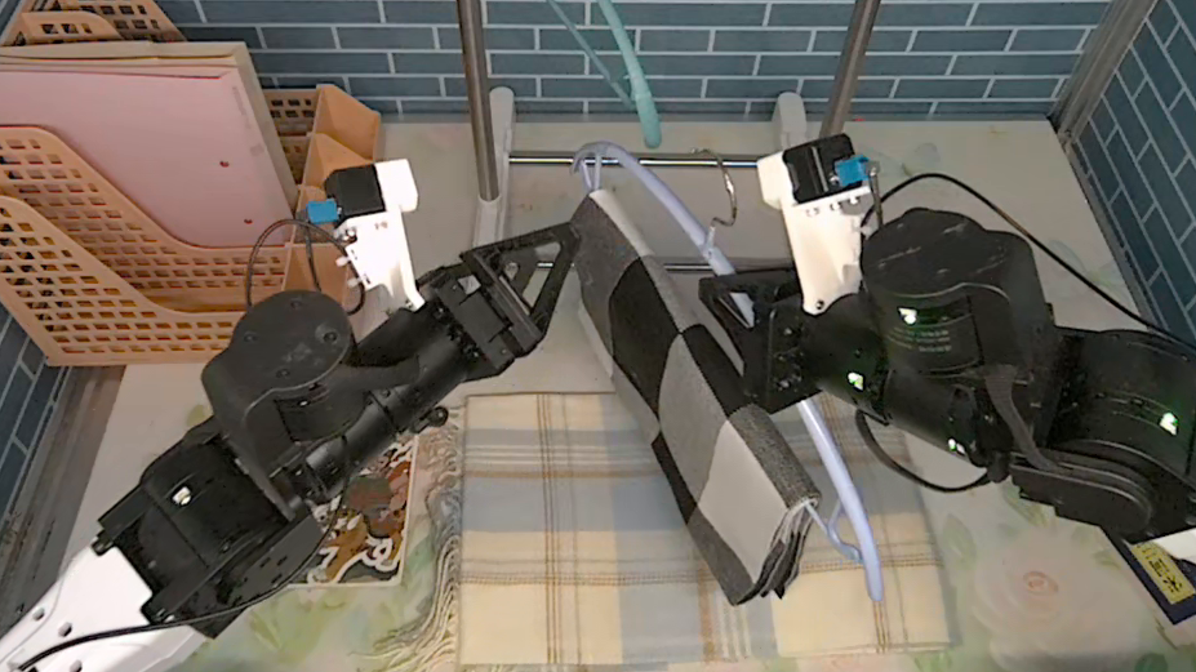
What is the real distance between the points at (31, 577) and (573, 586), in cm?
50.8
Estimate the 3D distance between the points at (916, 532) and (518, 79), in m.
0.697
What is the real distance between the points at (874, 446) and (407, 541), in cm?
50.3
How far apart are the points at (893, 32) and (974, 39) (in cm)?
10.7
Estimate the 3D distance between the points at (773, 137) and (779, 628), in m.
0.591
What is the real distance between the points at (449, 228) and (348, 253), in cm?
57.2
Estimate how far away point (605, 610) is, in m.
0.838
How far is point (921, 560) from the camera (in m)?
0.858
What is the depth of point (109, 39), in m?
0.970
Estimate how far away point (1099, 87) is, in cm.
121.3
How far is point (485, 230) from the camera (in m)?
1.070
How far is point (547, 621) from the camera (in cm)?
82.9
